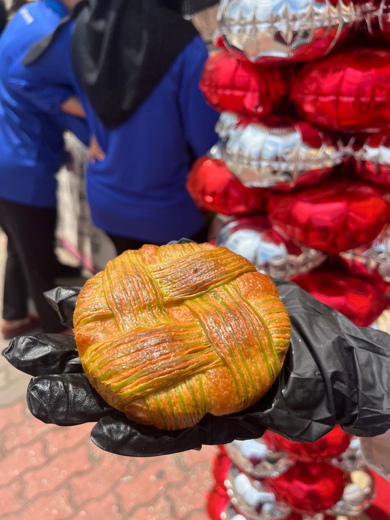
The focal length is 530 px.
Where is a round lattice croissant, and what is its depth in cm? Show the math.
Location: (180, 334)
Edges: (75, 334), (289, 334)
Span in pixels = 289 - 75 = 214 px
Real span: about 11.3 cm
Distance = focal length * real span / span in pixels = 530 * 11.3 / 214 = 28.0 cm
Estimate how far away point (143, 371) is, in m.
0.265
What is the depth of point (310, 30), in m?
0.305
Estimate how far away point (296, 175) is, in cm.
34.5
